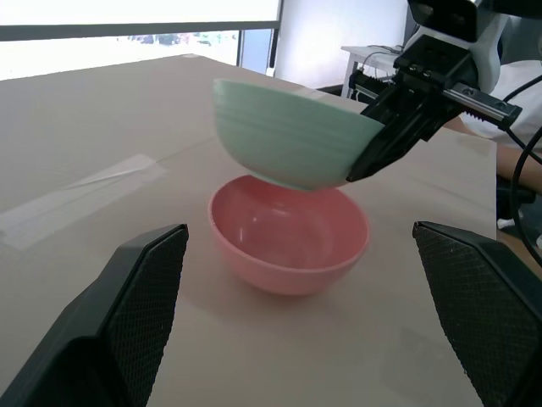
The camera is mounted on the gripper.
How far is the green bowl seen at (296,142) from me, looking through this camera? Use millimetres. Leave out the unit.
199
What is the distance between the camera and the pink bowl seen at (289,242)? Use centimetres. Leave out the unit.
32.0
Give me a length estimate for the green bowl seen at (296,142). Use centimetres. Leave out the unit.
9.3
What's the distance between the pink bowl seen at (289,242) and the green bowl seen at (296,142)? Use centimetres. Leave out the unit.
14.1
